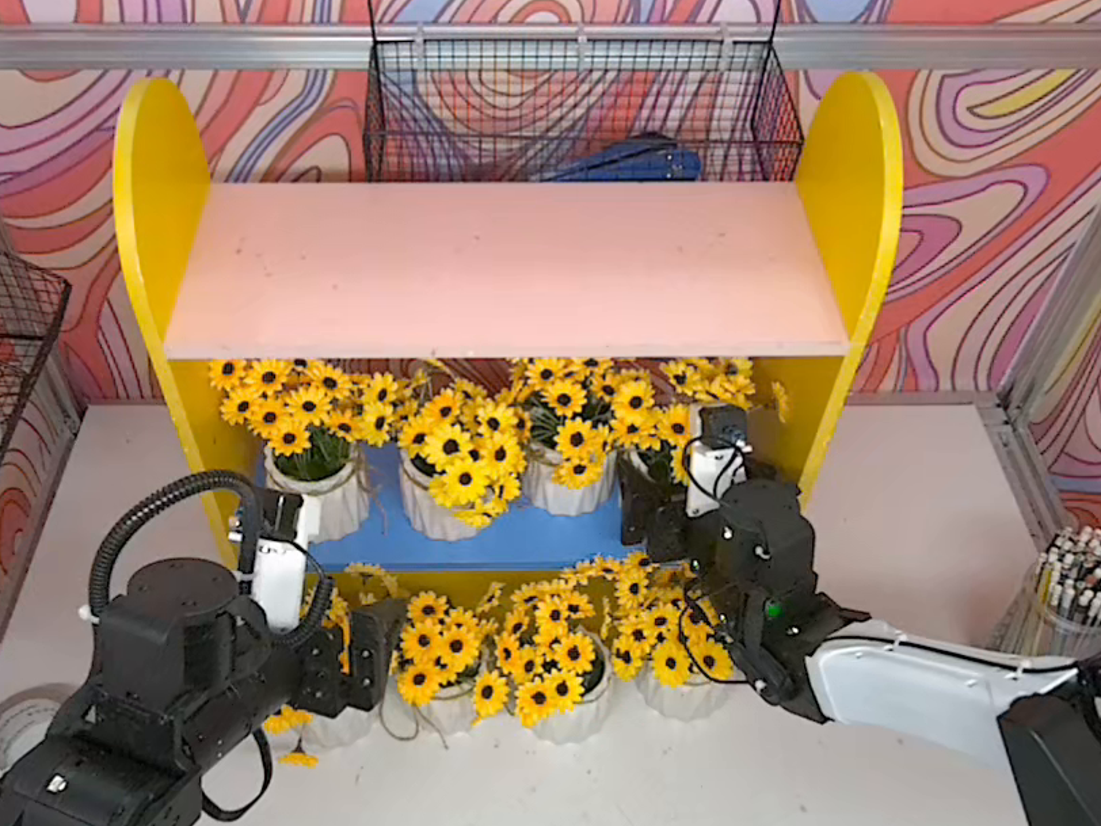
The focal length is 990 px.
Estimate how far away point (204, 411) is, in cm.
82.8
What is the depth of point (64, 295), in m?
0.879
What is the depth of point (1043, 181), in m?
1.046
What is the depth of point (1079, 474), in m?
1.158
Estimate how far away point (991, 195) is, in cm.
105.9
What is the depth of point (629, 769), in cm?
92.1
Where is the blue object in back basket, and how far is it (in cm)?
(650, 159), 90.3 cm
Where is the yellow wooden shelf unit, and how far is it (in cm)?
(402, 377), 90.4 cm
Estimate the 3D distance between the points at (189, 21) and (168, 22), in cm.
1.9
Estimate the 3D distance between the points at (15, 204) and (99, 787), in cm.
76.3
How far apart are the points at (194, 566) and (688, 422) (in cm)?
42.8
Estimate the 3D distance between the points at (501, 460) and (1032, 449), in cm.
79.2
